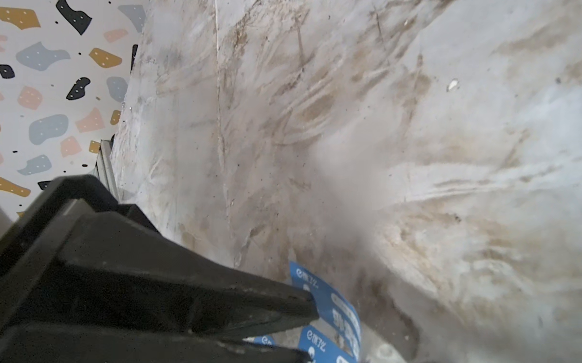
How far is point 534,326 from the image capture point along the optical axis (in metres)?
0.074

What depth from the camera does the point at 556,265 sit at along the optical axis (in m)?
0.072

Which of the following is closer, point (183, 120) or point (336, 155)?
point (336, 155)

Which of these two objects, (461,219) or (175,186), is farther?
(175,186)

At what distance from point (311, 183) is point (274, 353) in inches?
3.14

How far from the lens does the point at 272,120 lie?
0.644ft

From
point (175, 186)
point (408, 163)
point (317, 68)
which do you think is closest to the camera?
point (408, 163)

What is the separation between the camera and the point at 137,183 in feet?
1.363

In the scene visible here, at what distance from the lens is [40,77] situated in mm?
576

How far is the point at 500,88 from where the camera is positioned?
0.091 m

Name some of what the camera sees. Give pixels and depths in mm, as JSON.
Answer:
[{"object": "label", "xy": [347, 327], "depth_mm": 125}]

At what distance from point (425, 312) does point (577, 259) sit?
1.84 inches

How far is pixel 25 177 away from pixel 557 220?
744mm

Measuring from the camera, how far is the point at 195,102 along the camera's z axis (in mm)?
302

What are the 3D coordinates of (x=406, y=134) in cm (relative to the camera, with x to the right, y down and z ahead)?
(4.4, -1.7, 11.7)

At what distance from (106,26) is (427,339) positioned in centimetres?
63.9

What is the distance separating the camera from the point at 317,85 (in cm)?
16.6

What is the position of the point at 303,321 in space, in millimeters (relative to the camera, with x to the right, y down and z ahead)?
(5, 48, 117)
